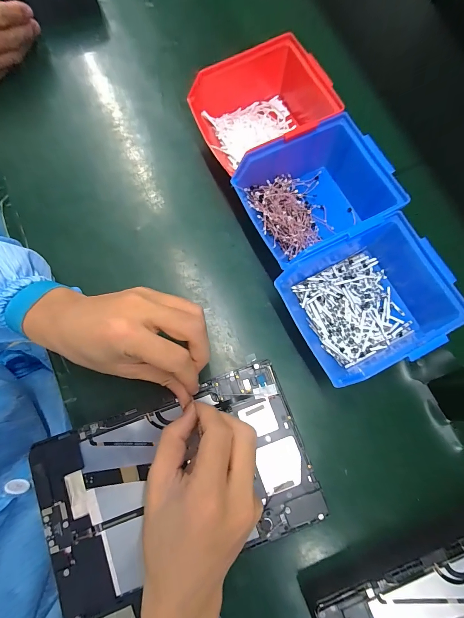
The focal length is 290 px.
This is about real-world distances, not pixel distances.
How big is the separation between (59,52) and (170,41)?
15.7 cm

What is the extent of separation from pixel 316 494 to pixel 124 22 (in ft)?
2.088

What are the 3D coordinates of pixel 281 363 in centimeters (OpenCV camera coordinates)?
(5.3, 6.2, 31.0)

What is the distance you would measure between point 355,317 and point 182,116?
0.333 metres

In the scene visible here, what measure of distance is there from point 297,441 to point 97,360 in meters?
0.191

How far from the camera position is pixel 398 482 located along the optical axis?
0.889ft

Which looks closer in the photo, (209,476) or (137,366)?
(209,476)

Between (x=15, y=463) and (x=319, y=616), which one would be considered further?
(x=15, y=463)

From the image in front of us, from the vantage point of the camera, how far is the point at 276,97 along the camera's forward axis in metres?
0.401

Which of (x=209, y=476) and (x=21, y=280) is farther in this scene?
(x=21, y=280)

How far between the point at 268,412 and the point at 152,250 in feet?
0.737

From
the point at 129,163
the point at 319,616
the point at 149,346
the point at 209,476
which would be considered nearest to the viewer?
the point at 209,476

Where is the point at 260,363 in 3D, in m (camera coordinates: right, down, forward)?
(0.027, 0.056, 0.280)

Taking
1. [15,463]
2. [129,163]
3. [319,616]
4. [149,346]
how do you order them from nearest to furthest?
[149,346], [319,616], [15,463], [129,163]

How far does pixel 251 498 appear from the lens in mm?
175

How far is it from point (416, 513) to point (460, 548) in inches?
1.46

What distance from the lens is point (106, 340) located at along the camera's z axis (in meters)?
0.197

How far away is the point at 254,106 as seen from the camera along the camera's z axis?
39.6 cm

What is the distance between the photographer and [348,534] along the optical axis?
254mm

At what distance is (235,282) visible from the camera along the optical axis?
334 mm

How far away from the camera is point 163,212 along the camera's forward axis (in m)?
0.363

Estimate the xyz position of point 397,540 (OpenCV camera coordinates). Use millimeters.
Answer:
(149, 212, 246)

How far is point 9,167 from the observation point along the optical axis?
0.372 meters
